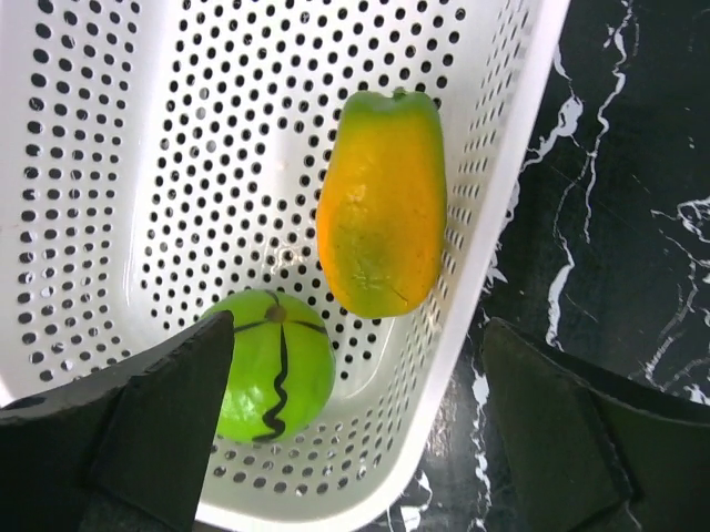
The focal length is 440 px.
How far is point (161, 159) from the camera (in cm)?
28.0
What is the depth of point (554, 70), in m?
0.235
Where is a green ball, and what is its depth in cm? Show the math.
Position in the image: (282, 371)
Endpoints: (263, 291), (280, 438)
Apparent size = √((280 − 263)² + (438 − 291)²) = 148 px
Physical size ≈ 7.4 cm
Distance from the camera = focal length × physical size / apparent size = 440 × 7.4 / 148 = 22.0 cm
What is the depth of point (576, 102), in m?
0.235
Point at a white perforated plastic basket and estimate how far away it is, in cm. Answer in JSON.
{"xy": [169, 126], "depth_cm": 27.6}
